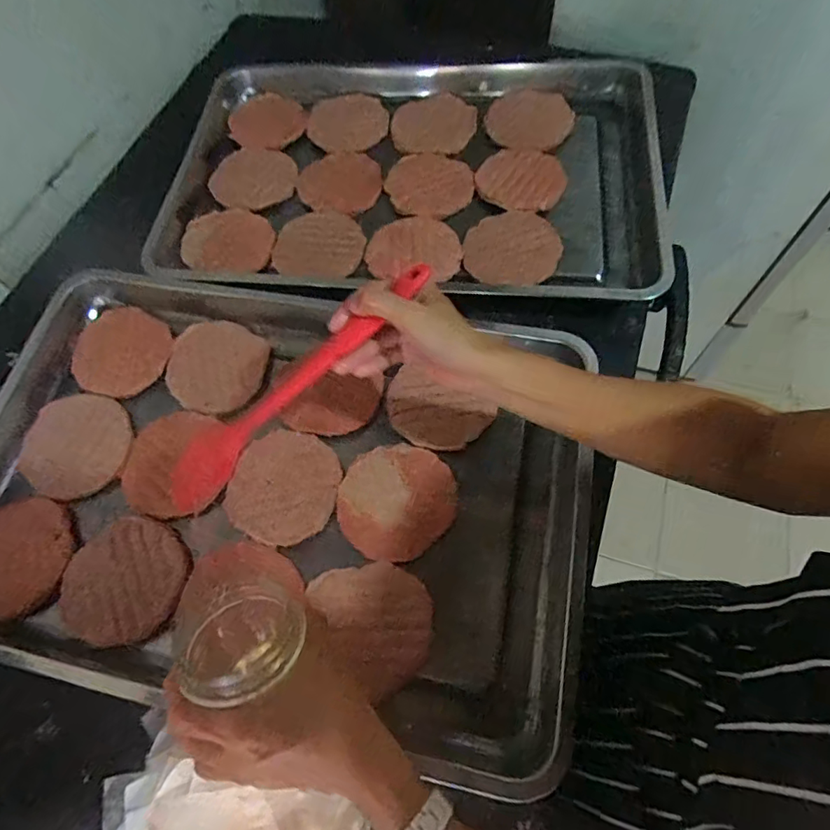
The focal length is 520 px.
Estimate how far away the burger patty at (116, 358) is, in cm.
58.4
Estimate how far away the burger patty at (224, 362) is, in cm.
57.0
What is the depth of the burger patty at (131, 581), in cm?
47.8
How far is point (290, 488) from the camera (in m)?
0.503
